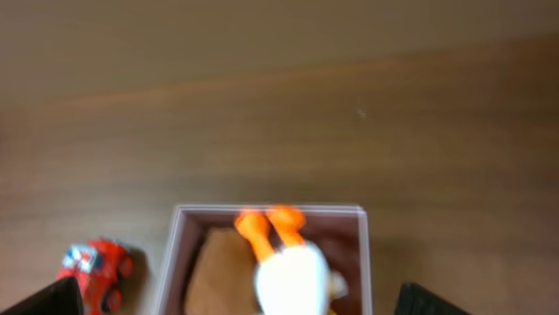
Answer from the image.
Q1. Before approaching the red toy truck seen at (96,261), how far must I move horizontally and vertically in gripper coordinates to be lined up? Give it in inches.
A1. left 6.9 and down 7.8

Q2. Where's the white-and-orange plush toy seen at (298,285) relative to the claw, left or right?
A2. right

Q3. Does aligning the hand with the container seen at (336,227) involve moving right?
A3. Yes.

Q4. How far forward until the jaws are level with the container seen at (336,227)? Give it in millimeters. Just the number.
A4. 225

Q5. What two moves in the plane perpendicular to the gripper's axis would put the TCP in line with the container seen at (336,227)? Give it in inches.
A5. right 3.6 and down 5.2

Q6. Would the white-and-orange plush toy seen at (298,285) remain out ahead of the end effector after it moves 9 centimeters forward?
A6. Yes.

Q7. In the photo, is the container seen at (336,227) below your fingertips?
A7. No.

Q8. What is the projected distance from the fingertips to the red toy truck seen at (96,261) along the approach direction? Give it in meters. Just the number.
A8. 0.250

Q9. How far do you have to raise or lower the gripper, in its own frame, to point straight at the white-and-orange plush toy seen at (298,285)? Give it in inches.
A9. down 6.4

